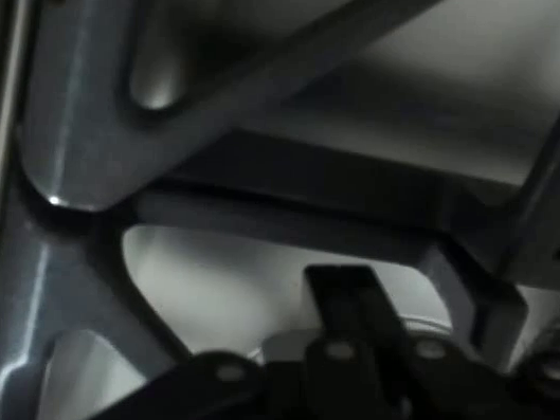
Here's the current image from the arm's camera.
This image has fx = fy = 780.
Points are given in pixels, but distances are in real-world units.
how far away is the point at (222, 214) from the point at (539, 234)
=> Around 6.8 cm.
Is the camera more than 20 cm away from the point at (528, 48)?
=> yes
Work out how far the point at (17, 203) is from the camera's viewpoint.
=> 15.1 cm or so.
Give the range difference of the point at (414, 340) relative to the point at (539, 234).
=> Around -3.8 cm, I think.
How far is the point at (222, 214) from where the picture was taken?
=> 17.9 cm.
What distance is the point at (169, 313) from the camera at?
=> I'd estimate 25.5 cm.
